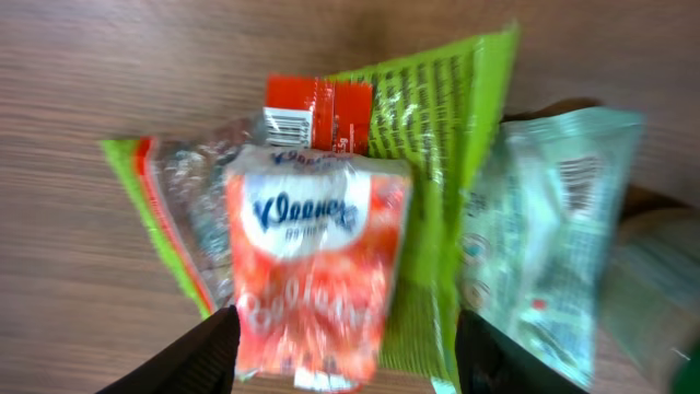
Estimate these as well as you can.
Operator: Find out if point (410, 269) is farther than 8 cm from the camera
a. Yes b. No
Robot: a.
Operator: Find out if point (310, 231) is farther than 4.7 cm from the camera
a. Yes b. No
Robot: a.
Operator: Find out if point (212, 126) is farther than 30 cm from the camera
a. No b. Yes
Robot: a.
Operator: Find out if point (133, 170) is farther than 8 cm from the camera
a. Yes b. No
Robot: a.
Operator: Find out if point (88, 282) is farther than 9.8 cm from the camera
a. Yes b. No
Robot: a.
